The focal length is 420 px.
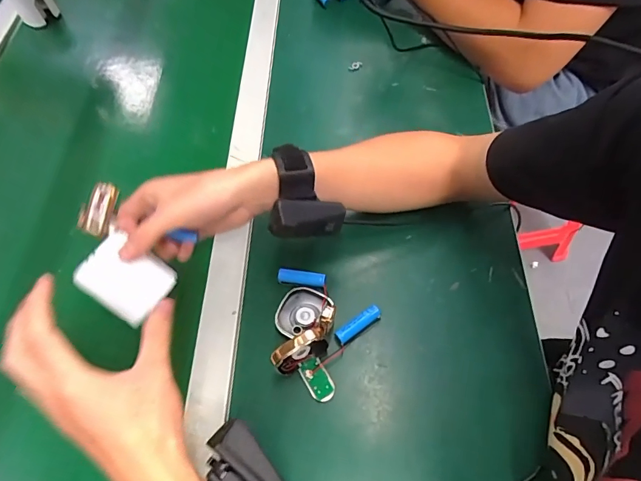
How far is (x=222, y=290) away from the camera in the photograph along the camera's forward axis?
1.415 ft

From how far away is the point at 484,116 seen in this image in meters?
0.57

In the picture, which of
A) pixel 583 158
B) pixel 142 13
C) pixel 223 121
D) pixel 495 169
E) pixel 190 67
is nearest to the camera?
pixel 583 158

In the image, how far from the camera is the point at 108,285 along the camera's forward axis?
34.4cm

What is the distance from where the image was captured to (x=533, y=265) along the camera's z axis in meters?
1.24

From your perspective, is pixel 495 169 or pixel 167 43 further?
pixel 167 43

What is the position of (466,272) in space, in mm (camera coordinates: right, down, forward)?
(156, 35, 443)

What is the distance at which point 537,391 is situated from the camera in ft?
1.21

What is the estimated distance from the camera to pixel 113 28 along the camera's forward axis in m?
0.93

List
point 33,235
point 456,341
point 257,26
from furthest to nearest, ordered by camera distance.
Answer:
1. point 257,26
2. point 33,235
3. point 456,341

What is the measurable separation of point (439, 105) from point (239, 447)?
49.2cm

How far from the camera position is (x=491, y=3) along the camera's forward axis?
54.3cm

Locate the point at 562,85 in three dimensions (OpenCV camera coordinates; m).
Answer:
(0.392, -0.251, 0.680)

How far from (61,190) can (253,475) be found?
493mm

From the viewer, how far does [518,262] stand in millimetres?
439

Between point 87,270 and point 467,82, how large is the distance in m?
0.53

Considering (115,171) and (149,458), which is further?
(115,171)

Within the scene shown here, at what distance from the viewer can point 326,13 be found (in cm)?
69.5

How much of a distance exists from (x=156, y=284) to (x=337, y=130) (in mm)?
340

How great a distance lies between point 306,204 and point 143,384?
0.644 ft

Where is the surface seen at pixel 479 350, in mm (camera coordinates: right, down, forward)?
(153, 106, 398)

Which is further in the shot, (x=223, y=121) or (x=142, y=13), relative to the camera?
(x=223, y=121)

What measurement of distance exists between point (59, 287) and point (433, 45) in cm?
64.3
